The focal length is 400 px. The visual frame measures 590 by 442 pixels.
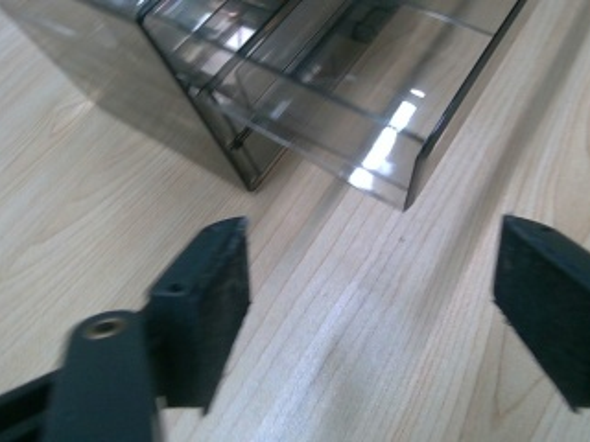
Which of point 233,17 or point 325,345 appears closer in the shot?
point 233,17

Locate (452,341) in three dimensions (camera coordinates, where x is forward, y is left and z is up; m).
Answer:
(0.159, -0.065, -0.050)

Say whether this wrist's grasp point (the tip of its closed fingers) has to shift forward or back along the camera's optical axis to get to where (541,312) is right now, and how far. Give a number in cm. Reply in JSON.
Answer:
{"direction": "back", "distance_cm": 3.3}

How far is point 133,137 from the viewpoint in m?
0.24

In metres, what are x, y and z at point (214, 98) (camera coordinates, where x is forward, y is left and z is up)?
(0.148, 0.029, 0.045)

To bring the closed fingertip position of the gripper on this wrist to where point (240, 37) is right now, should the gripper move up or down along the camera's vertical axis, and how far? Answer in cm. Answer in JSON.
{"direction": "up", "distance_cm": 7.5}

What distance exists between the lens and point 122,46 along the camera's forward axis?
0.14 metres

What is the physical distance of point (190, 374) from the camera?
2.93 inches

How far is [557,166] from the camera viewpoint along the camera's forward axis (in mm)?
180

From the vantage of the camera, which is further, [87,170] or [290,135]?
[87,170]

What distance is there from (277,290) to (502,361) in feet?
0.32

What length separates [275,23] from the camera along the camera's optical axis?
0.534ft

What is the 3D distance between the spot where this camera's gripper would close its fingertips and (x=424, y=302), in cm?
7.3

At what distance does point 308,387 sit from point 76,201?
163mm

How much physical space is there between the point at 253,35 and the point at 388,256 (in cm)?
10.8

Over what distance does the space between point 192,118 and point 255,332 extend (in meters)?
0.09

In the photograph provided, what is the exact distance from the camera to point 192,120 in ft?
0.54

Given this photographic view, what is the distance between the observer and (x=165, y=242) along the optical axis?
0.679ft

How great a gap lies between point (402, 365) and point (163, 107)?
14.6 cm

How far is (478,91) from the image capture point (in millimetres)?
205

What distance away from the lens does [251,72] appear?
0.391 ft

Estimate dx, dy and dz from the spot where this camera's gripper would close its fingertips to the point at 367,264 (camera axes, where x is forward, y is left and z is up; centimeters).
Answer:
(6.9, -1.3, -1.3)

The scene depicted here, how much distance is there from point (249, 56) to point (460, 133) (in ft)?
0.36

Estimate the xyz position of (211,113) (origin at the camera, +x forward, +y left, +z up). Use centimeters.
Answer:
(15.4, 3.1, 4.1)

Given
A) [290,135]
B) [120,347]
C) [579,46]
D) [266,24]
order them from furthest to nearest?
1. [579,46]
2. [266,24]
3. [290,135]
4. [120,347]

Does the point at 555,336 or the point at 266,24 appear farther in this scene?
the point at 266,24

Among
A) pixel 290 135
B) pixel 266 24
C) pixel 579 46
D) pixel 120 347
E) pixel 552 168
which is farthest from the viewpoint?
pixel 579 46
